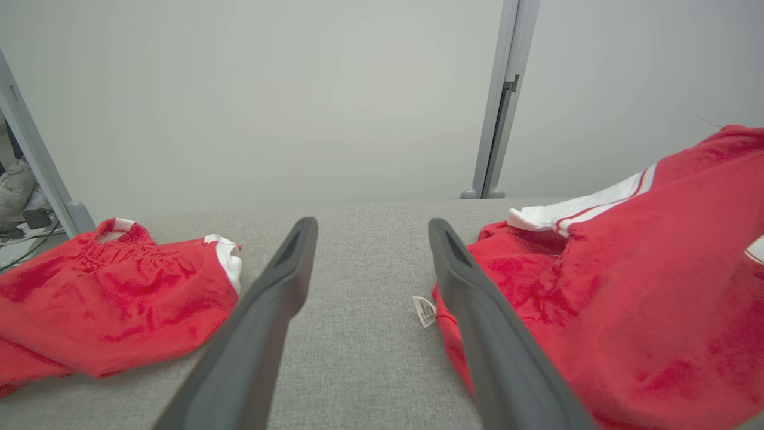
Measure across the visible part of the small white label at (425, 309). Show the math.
True span ≈ 2.3 cm
Opposite edges: (420, 297), (432, 323)
Span in the image = √((432 − 420)² + (323 − 297)²) = 29 px
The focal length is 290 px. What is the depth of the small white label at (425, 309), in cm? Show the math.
Distance from the camera = focal length × true span / span in the image = 290 × 2.3 / 29 = 23.0 cm
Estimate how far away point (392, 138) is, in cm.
65.9
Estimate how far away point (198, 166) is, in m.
0.671
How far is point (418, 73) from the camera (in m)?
0.591
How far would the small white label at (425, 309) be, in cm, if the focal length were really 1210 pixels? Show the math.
Distance from the camera = focal length × true span / span in the image = 1210 × 2.3 / 29 = 96.0 cm
